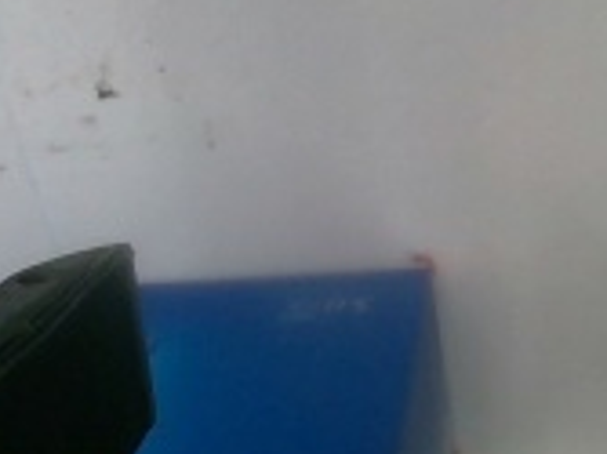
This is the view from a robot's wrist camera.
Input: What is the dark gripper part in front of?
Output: The left side of the blue object
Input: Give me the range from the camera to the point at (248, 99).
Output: From where the picture was taken, the point at (248, 99) is about 0.302 meters away.
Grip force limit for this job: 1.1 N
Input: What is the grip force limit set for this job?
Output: 1.1 N
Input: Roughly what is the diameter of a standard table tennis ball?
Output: 40 mm
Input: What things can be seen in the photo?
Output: A blue flat-sided object, a dark gripper part and a small red bit
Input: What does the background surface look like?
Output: Pale grey-white, with a few dark marks
